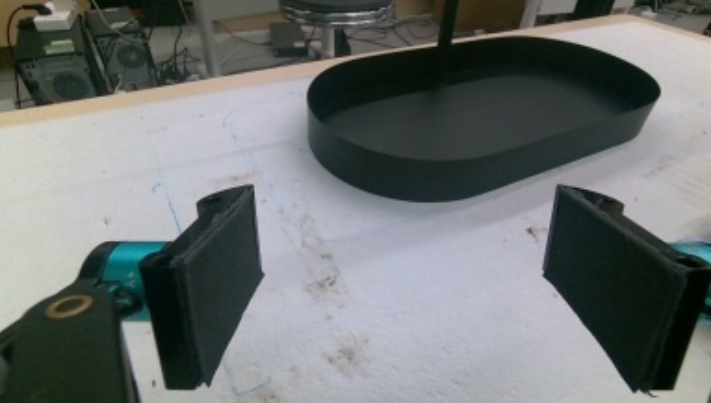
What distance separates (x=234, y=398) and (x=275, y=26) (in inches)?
93.37

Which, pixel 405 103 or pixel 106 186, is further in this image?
pixel 405 103

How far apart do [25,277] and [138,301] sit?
16.2 centimetres

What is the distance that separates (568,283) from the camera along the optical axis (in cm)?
9.3

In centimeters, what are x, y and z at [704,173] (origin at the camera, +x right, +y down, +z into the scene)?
(24.7, -2.0, 27.5)

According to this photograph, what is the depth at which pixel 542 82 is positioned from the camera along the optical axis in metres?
0.385

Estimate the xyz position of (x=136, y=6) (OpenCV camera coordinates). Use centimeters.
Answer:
(-109.4, -97.5, 204.8)

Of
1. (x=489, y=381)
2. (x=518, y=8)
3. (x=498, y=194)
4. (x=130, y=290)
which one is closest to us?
(x=130, y=290)

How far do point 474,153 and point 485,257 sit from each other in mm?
100

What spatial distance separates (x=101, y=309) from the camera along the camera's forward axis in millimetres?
63

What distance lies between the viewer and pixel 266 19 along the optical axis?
2.260 m

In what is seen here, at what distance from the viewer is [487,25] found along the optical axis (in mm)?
2556

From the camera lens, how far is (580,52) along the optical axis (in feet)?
1.240

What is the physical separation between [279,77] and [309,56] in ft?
5.976

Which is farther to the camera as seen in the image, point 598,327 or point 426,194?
point 426,194

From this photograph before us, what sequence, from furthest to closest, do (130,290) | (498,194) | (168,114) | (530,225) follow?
1. (168,114)
2. (498,194)
3. (530,225)
4. (130,290)

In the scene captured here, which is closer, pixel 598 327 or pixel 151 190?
pixel 598 327

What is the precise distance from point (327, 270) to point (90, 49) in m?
1.417

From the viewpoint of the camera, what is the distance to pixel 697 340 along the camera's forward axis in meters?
0.173

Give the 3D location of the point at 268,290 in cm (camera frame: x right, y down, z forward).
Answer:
(-4.0, 4.2, 18.9)

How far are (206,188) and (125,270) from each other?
0.173 metres

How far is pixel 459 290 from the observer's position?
0.191 metres

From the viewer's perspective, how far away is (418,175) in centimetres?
22.8
